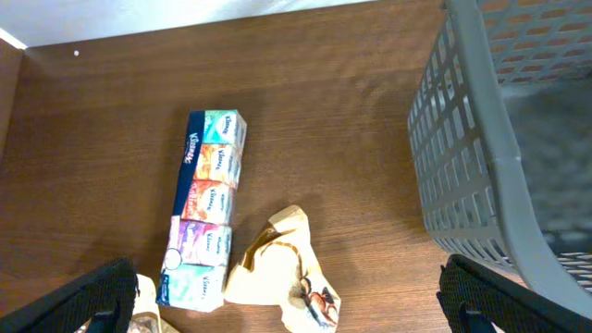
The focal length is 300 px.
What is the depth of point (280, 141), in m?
0.48
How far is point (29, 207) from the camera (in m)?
0.48
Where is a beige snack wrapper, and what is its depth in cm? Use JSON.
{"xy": [281, 272], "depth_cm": 38.6}
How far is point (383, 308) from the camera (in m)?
0.40
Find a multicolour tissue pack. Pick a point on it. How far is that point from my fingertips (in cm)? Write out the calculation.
Where the fingertips would meet: at (293, 273), depth ≈ 9.5 cm
Multicolour tissue pack: at (205, 208), depth ≈ 39.0 cm
Ahead = object depth - fingertip depth = 39.0 - 9.5 = 29.5 cm
Right of the fingertips ≈ -11.7 cm
Down from the fingertips ≈ 2.0 cm
Total distance = √(ahead² + right² + down²) = √(29.5² + (-11.7)² + 2.0²) = 31.8 cm
